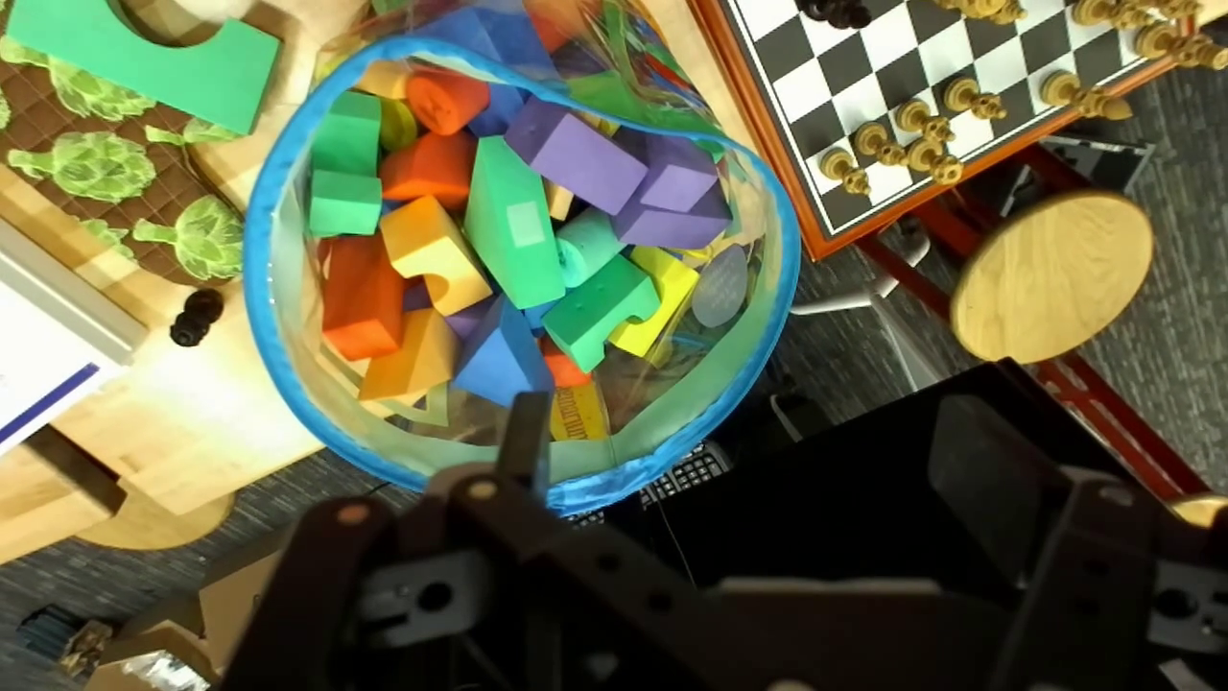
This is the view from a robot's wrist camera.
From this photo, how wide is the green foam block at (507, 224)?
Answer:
about 2.2 inches
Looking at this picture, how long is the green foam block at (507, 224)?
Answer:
about 4.0 inches
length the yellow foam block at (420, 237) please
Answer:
about 3.1 inches
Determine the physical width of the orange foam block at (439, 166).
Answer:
about 2.0 inches
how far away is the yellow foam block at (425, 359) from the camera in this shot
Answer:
about 17.9 inches
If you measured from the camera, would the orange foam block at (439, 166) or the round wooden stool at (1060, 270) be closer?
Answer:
the orange foam block
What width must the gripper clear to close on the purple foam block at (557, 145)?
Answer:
about 1.4 inches
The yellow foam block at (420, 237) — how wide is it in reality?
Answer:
about 1.7 inches
